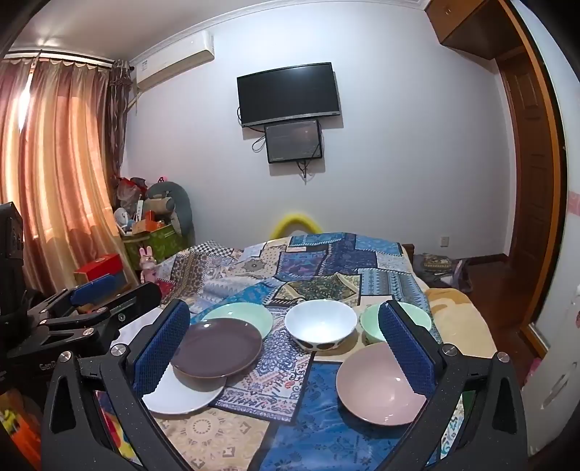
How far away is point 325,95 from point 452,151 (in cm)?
109.6

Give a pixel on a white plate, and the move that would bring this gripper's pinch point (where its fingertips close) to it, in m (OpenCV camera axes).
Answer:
(181, 393), offset (-0.182, 0.234, 0.169)

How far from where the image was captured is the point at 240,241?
1.856 metres

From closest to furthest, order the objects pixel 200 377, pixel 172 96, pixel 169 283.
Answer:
pixel 200 377 < pixel 169 283 < pixel 172 96

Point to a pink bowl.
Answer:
[379,382]

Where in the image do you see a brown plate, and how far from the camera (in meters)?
(218, 346), 0.416 meters

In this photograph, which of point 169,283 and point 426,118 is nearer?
point 169,283

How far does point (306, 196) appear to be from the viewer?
5.403ft

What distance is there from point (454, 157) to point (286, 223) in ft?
4.899

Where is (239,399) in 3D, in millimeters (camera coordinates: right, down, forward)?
(-71, 250, 283)

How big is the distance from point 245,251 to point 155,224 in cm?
93.9

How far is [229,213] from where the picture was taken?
1796 millimetres

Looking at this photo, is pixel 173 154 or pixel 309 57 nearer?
pixel 309 57

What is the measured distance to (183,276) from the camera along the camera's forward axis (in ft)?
3.410

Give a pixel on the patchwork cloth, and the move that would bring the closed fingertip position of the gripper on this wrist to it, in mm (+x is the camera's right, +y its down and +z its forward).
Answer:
(326,268), offset (148, 60, 640)

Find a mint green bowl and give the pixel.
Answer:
(373, 324)

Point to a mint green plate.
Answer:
(243,317)

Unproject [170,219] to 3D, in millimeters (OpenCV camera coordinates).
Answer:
(-944, -176, 1702)

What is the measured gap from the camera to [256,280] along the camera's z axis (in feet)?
2.592

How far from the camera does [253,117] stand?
57.02 inches

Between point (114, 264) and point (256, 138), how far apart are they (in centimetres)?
130.2

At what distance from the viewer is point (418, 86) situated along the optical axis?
46.77 inches

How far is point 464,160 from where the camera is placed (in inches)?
50.96
